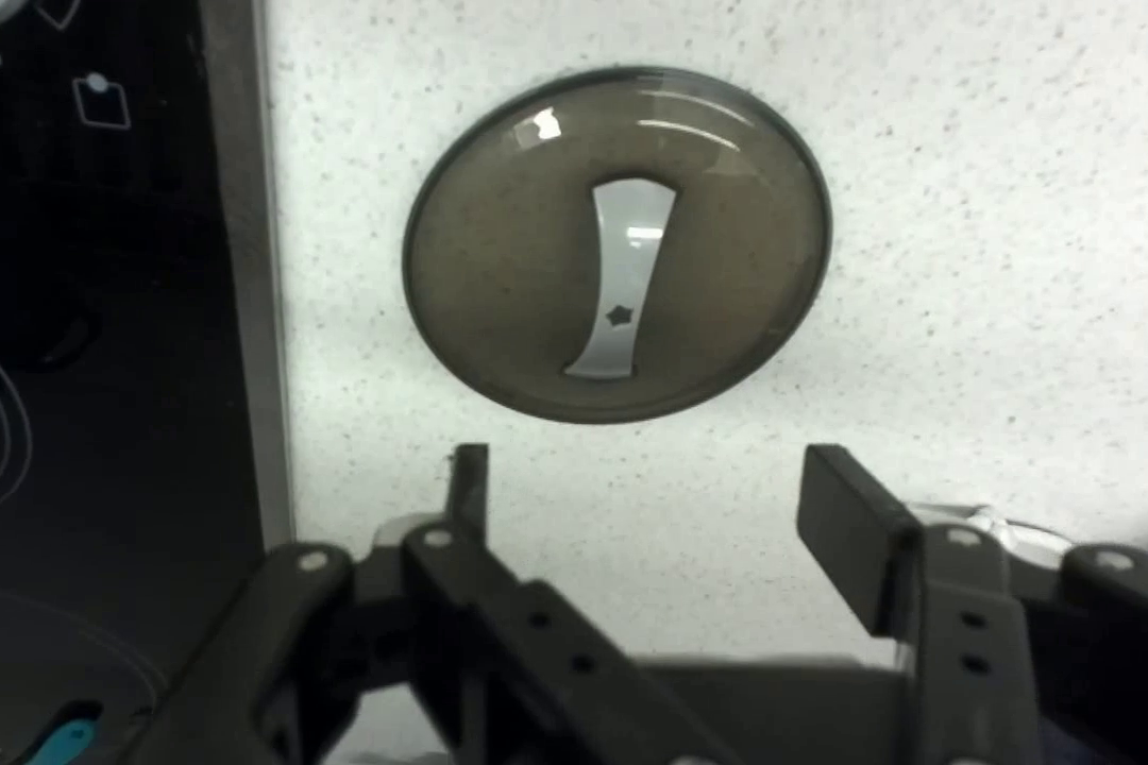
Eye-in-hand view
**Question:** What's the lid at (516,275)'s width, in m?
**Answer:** 0.106 m

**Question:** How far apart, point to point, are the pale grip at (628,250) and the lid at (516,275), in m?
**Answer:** 0.030 m

